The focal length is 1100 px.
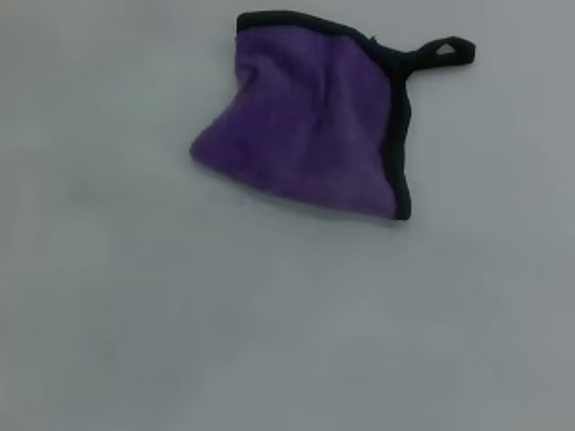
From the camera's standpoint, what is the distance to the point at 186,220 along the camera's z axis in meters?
0.546

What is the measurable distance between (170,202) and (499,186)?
167 millimetres

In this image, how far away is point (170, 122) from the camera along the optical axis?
578 mm

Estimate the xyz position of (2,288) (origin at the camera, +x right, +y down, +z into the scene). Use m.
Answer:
(-0.135, 0.035, 0.518)

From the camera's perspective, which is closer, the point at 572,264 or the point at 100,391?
the point at 100,391

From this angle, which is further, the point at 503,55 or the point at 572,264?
the point at 503,55

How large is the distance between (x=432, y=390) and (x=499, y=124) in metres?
0.160

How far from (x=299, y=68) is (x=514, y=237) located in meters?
0.139

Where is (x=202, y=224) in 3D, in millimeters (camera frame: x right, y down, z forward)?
(-42, 4, 546)

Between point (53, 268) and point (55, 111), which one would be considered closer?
point (53, 268)

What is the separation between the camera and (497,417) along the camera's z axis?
0.500 metres

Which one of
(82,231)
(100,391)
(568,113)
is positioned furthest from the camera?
(568,113)

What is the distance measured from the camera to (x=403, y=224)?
0.554 metres

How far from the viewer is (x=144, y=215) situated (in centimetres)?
54.6

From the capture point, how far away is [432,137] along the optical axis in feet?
1.916

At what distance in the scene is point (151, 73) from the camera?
0.596 metres

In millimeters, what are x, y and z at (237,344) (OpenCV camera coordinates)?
(-23, 60, 511)

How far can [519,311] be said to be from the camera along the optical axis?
0.531m

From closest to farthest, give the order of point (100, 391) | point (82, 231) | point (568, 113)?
1. point (100, 391)
2. point (82, 231)
3. point (568, 113)

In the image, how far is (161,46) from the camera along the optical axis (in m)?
0.607

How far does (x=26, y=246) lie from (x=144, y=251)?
5.8 cm

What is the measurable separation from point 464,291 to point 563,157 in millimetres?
100

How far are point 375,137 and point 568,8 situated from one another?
0.152 meters
